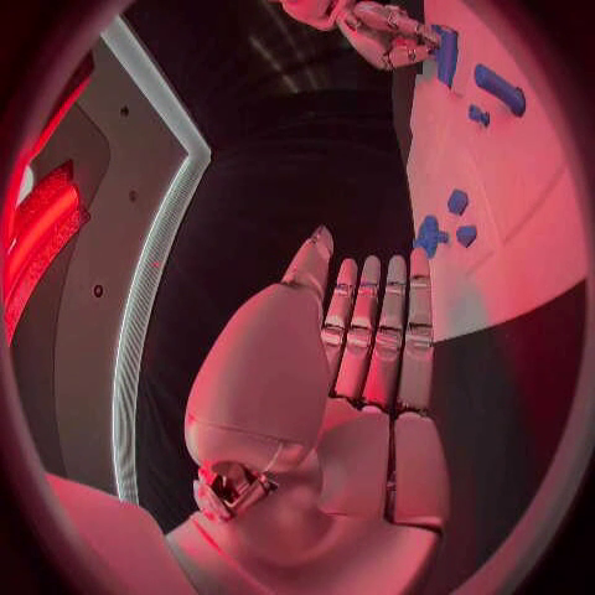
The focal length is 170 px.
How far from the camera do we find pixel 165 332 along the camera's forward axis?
865 millimetres

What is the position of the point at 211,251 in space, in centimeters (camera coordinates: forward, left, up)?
(89.4, 51.3, 21.6)

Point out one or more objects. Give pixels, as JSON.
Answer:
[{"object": "board", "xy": [496, 234]}]

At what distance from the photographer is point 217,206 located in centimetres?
101.5

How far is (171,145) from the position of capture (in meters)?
0.96

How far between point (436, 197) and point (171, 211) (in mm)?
1678

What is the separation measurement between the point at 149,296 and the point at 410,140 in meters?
1.61

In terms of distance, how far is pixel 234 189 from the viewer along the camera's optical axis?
3.256ft

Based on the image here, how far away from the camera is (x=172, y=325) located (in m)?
0.86

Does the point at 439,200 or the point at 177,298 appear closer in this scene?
the point at 439,200

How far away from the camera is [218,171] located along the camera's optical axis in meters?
1.20

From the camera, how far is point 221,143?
1.28 metres

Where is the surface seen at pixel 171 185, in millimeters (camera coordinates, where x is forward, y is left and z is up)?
(1085, 1107, 781)

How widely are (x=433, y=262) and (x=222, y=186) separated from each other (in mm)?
1320

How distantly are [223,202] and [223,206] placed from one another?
0.03 m

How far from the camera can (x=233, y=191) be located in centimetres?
99.1
